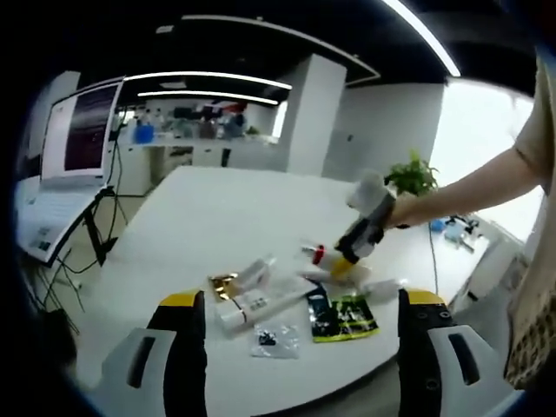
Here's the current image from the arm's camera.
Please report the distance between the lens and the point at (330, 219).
I'd say 26.2 inches.

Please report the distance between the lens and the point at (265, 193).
I'd say 30.8 inches.

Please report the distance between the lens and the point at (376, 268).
I'd say 16.9 inches.

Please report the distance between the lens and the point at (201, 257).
I'd say 13.3 inches.

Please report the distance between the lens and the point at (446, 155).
I'd say 67.6 inches.

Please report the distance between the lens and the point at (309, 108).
I'd say 99.6 inches.

